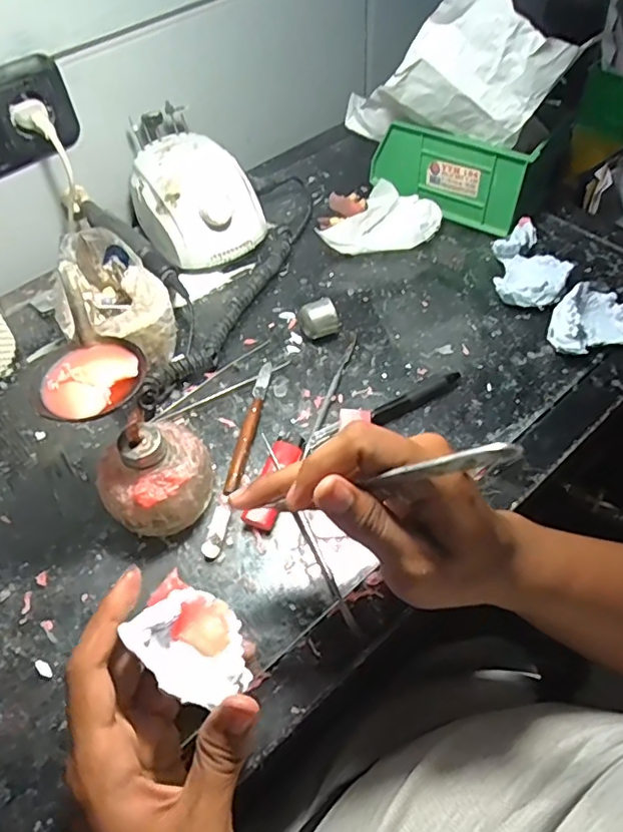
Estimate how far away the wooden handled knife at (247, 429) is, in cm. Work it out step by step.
Edges: (269, 362), (228, 495)
Real size across the line of sight ≈ 11.0 cm
Size in the image = √((269 - 228)² + (495 - 362)²) = 139 px
Focal length ≈ 570 px
Distance from the camera = focal length · real size / size in the image = 570 · 11.0 / 139 = 45.1 cm
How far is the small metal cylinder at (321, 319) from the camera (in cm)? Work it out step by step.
Edges: (299, 326), (337, 313)
Real size across the line of sight ≈ 3.6 cm
Size in the image = √((337 - 299)² + (326 - 313)²) = 40 px
Distance from the camera = focal length · real size / size in the image = 570 · 3.6 / 40 = 51.3 cm
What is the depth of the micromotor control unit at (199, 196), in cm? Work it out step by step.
Edges: (144, 114), (229, 264)
Real size across the line of sight ≈ 17.5 cm
Size in the image = √((229 - 144)² + (264 - 114)²) = 172 px
Distance from the camera = focal length · real size / size in the image = 570 · 17.5 / 172 = 58.0 cm
